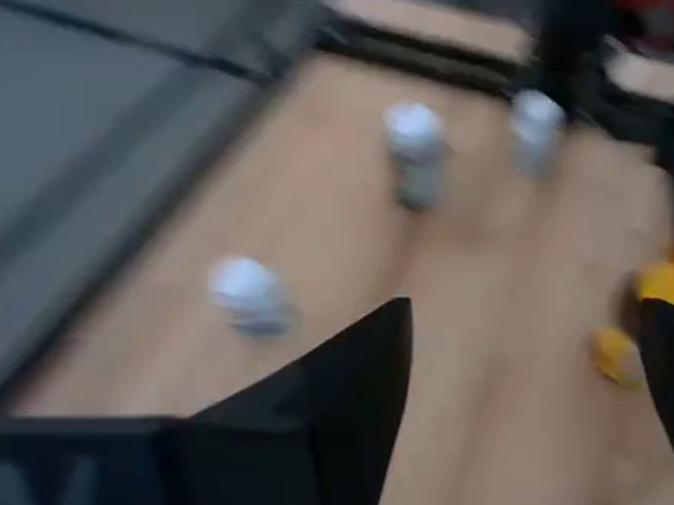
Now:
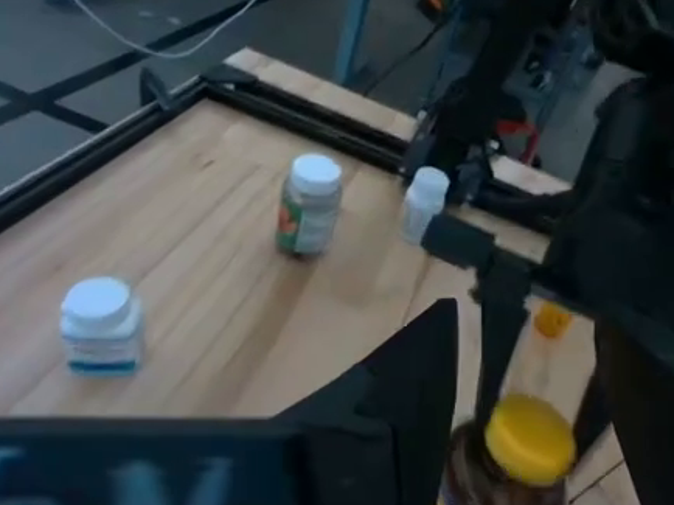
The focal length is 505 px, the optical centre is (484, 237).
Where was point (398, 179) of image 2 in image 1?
[509, 105]
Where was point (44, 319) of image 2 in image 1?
[213, 288]
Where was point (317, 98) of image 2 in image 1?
[423, 27]
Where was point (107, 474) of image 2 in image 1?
on the gripper
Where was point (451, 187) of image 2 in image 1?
[566, 107]
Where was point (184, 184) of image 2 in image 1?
[306, 145]
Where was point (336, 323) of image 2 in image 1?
[452, 272]
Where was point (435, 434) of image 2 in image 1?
on the gripper
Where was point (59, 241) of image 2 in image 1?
[215, 216]
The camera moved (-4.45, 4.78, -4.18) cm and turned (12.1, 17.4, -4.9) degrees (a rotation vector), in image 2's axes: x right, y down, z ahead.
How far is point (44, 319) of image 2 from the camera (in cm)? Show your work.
Match in image 1: (213, 288)
Lens distortion: too large to triangulate
Estimated depth ≈ 43.3 cm
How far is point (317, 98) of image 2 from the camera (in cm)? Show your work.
Match in image 1: (423, 27)
Lens distortion: small
Corrected for the turn = (423, 27) rotated by (-12.1, -17.4, 4.9) degrees = (280, 122)
Parallax in x = 280 - 317 = -37 px
Pixels from centre = 280 - 484 = -204 px
Depth = (focal length * move right - pixels from centre * move ahead) / parallax = (505 * (-4.45) - (-204) * (-4.18)) / (-37) = (-2247.25 - 852.72) / (-37) = -3099.97 / (-37) = 83.8 cm
